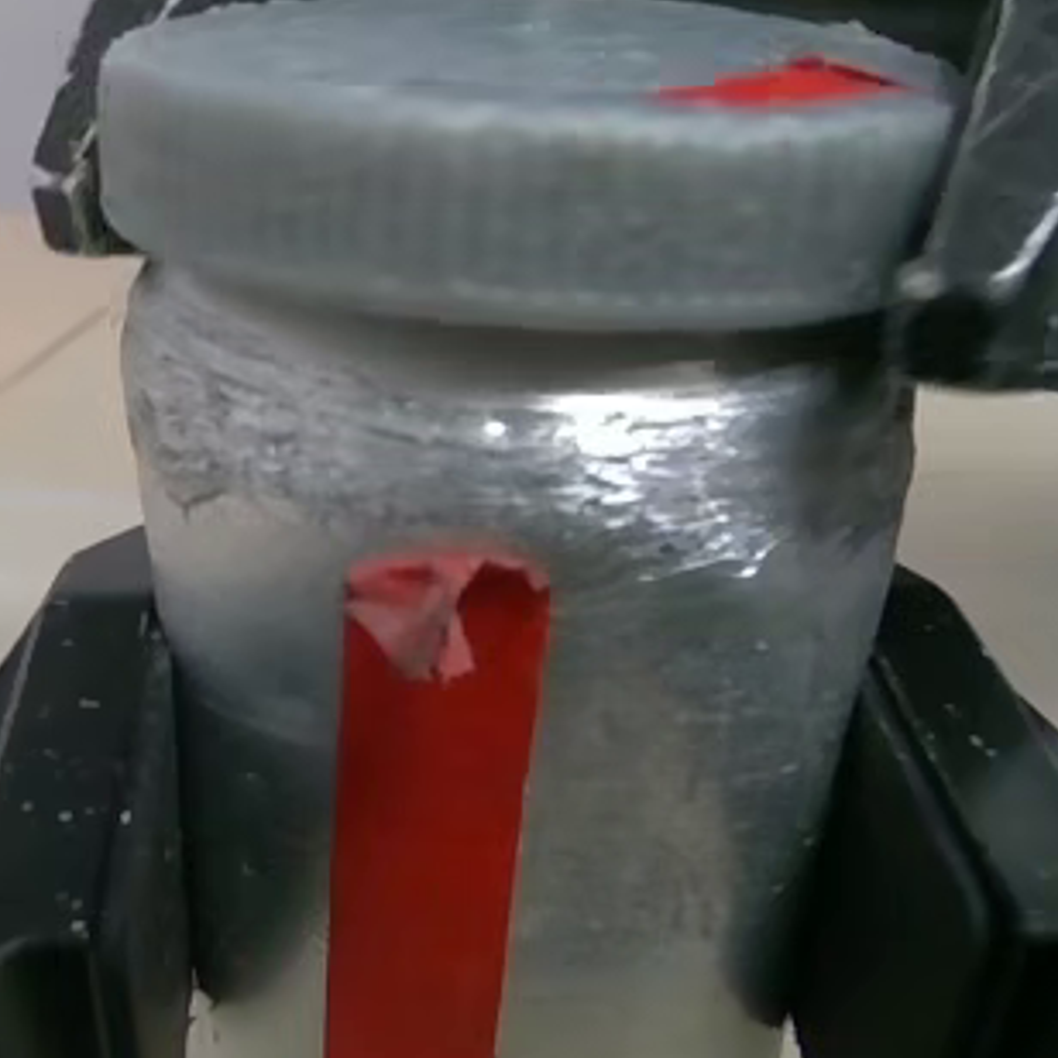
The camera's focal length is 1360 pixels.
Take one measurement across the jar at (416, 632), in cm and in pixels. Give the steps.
Actual span: about 3.7 cm
Edge pixels: (166, 632), (870, 632)
Span in pixels = 870 - 166 = 704 px
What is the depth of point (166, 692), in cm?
7.5
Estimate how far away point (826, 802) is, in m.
0.073
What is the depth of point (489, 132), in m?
0.055
